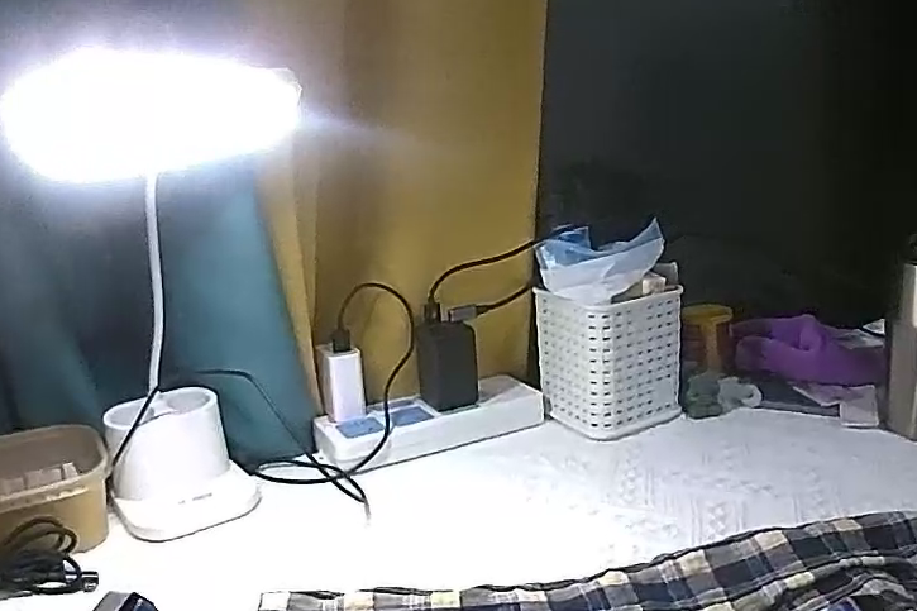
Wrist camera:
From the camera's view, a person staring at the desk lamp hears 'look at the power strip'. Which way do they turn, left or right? right
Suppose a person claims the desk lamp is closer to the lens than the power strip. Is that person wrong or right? right
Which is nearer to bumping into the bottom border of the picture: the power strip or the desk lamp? the power strip
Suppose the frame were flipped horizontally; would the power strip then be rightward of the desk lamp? no
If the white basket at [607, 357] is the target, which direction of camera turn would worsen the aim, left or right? left
